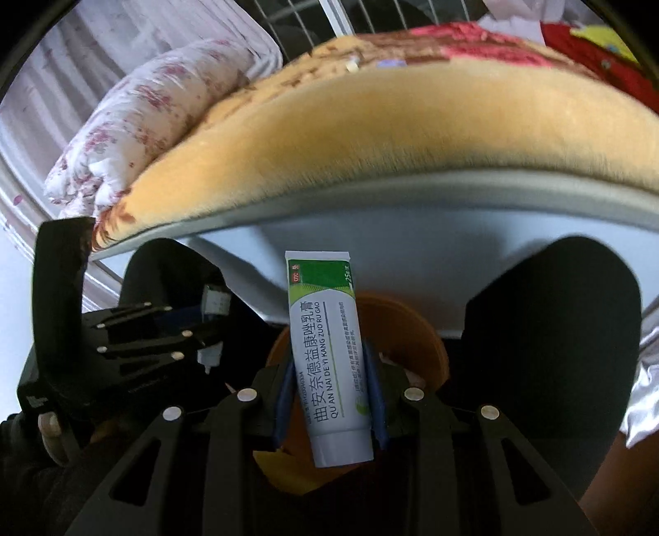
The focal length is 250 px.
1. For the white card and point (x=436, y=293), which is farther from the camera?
Not in view
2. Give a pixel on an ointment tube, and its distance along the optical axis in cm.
(x=329, y=358), 10 cm
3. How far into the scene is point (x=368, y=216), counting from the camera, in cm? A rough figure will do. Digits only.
23
